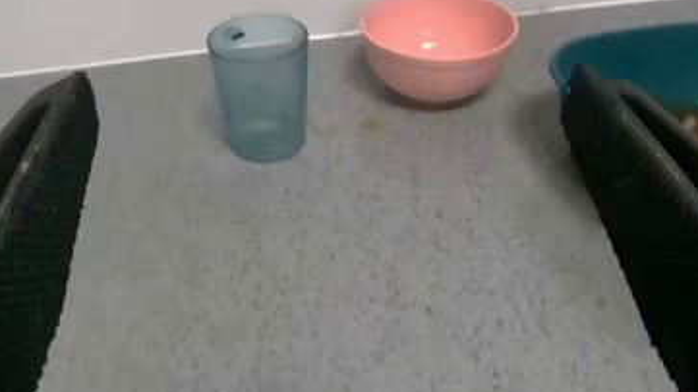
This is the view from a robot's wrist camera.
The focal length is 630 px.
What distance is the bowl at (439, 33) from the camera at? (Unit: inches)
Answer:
25.7 inches.
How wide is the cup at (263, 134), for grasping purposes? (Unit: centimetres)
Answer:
7.5 centimetres.
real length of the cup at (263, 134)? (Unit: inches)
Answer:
5.1 inches.
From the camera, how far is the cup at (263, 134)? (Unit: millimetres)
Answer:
538 millimetres.
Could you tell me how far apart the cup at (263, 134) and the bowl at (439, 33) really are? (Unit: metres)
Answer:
0.237 metres.
